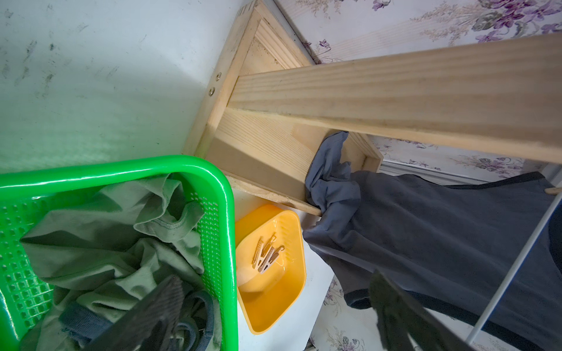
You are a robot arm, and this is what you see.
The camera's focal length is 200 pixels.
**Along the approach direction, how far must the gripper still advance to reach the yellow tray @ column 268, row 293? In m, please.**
0.242 meters

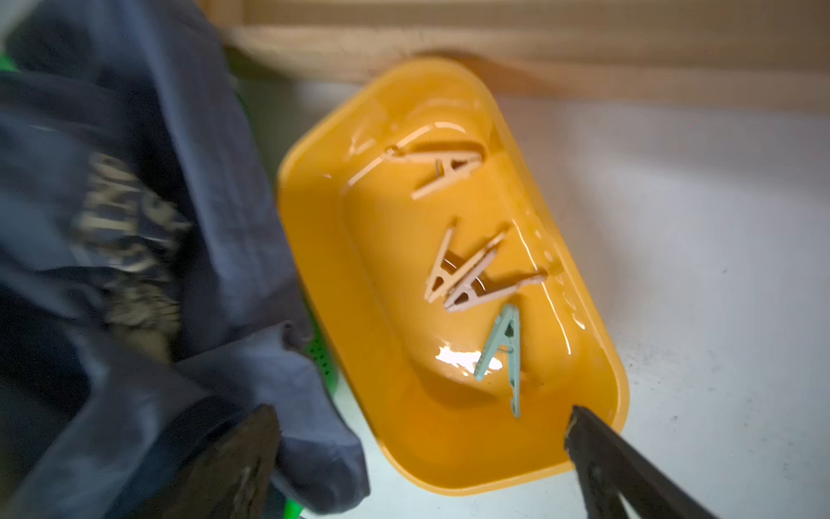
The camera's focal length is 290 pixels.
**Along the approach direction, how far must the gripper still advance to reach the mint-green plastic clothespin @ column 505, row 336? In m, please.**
0.116 meters

